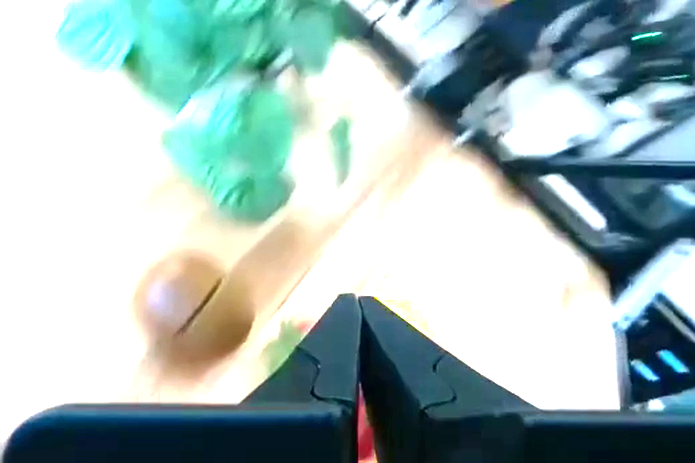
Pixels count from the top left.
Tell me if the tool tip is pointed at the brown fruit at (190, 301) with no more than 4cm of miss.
No.

